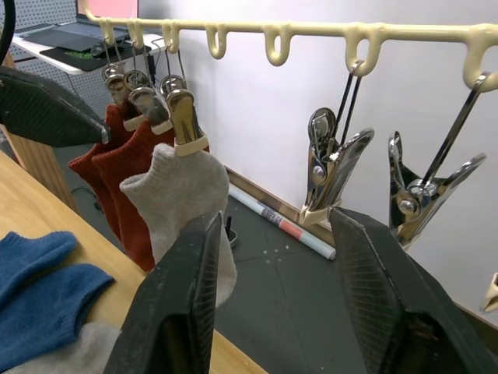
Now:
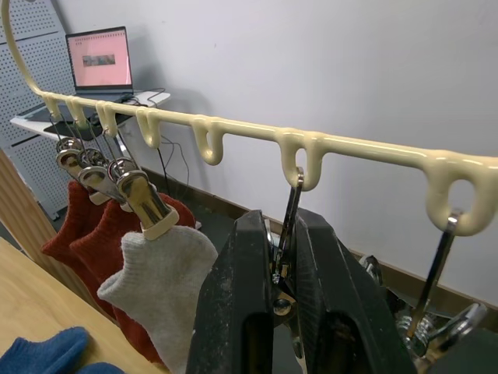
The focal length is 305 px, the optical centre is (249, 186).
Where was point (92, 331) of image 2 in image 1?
[80, 237]
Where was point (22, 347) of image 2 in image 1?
[14, 240]
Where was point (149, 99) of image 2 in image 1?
[153, 42]
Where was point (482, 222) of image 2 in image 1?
moved
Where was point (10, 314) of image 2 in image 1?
[2, 213]
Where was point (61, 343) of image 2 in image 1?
[52, 240]
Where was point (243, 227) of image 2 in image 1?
on the gripper
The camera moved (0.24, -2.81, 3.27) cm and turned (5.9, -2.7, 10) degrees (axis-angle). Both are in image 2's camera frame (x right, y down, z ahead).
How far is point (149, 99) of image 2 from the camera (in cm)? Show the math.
In image 1: (153, 42)
Lens distortion: small
Corrected for the turn = (153, 42) rotated by (-5.9, 2.7, -10) degrees = (152, 97)
Parallax in x = 152 - 149 = 3 px, too small to triangulate
Depth ≈ 122.2 cm
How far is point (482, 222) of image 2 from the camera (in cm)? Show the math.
In image 1: it moved, so can't triangulate
Depth ≈ 8.1 cm
